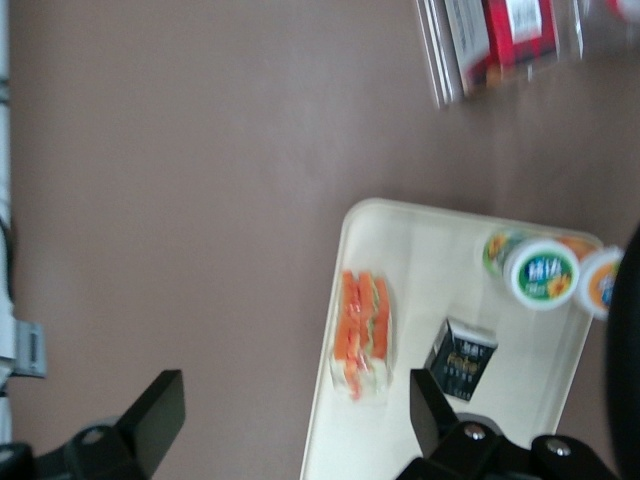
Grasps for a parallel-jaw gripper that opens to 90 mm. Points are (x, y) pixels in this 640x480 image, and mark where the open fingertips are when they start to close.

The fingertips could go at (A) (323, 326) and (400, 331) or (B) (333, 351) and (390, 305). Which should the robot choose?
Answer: A

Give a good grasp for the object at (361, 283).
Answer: [[322, 336], [397, 344]]

